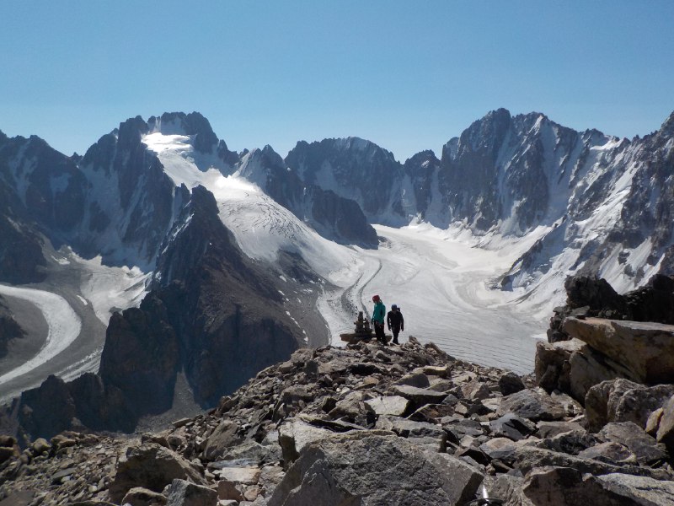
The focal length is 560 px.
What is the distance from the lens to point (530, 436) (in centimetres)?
816

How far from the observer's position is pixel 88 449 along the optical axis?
16.3m

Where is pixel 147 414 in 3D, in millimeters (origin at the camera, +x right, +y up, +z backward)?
(-23566, -20013, -70062)

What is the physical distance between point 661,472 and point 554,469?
1456mm

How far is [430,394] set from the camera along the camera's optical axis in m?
10.6

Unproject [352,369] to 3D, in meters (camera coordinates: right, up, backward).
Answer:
(0.44, -3.28, -15.86)

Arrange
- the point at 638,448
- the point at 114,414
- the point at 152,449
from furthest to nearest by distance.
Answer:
the point at 114,414
the point at 152,449
the point at 638,448

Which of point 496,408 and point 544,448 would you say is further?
point 496,408

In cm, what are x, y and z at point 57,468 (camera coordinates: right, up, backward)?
(-733, -565, -1482)

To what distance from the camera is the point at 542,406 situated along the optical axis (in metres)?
9.30

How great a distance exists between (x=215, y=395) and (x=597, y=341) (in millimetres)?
72008

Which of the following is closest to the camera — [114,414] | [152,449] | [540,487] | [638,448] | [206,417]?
[540,487]

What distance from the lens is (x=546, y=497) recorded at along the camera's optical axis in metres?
4.96

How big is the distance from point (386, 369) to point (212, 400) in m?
64.7

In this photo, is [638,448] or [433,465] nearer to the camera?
[433,465]

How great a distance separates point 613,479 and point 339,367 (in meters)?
11.6

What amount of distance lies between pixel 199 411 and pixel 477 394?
6524 cm

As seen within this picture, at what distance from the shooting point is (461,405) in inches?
396

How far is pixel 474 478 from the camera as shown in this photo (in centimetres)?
526

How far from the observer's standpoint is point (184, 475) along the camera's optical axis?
859 cm

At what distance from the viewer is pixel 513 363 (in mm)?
74188

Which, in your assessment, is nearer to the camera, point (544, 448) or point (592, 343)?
point (544, 448)

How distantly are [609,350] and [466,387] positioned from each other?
3.81 metres
